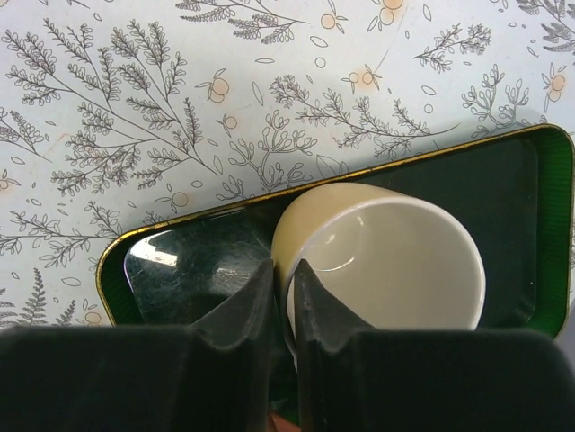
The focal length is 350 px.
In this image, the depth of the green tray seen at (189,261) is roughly 21.9 cm.
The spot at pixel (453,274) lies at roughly 15.2 cm from the camera.
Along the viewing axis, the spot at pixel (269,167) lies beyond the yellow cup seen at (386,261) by 2.8 cm.
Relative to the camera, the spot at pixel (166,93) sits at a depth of 19.4 cm.
